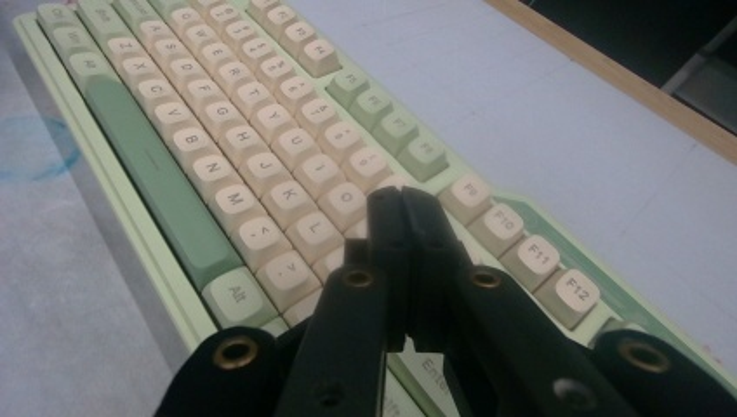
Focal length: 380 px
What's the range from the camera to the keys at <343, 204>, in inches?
About 6.2 inches
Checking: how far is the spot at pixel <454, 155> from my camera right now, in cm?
About 18.8 centimeters
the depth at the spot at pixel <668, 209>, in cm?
About 24.5 centimeters
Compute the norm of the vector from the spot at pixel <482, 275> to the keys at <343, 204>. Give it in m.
About 0.090 meters
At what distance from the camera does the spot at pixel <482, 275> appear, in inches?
About 2.9 inches
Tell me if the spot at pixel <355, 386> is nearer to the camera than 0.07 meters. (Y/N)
Y
